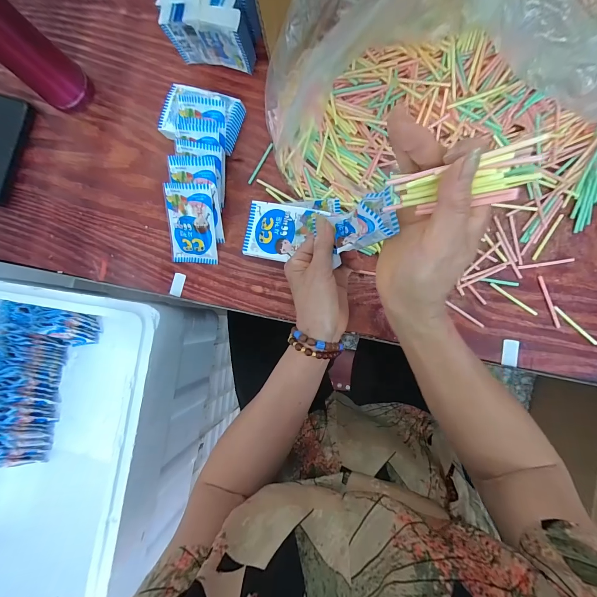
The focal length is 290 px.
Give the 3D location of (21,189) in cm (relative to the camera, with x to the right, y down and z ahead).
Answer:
(-43.2, -17.0, 45.2)

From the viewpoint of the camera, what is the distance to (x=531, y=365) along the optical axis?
13.71 inches

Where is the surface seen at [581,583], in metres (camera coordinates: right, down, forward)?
(0.170, 0.171, 0.174)

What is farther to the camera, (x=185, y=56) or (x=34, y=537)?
(x=34, y=537)

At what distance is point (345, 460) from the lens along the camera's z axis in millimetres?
348

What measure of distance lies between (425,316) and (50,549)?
955 mm

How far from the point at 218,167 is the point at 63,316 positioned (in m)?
0.44

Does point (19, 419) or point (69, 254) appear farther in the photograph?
point (19, 419)

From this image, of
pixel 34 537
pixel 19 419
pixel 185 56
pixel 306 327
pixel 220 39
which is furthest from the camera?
pixel 34 537

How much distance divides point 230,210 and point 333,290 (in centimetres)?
20.6

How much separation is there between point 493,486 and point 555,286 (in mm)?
240

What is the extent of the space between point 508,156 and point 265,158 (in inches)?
12.04

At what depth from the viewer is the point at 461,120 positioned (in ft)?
1.14

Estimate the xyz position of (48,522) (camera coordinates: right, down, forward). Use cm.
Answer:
(-56.7, 51.0, 65.8)

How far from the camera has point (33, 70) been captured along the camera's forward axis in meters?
0.38

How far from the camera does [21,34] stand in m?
0.35

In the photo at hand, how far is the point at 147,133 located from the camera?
43.1cm

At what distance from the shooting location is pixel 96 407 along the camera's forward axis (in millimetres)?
665

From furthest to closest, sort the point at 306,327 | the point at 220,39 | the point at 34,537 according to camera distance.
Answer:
the point at 34,537 → the point at 220,39 → the point at 306,327

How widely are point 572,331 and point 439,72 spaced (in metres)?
0.34

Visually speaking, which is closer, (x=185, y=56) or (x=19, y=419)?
(x=185, y=56)

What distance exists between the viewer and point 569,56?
0.24 meters

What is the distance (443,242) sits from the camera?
192 millimetres
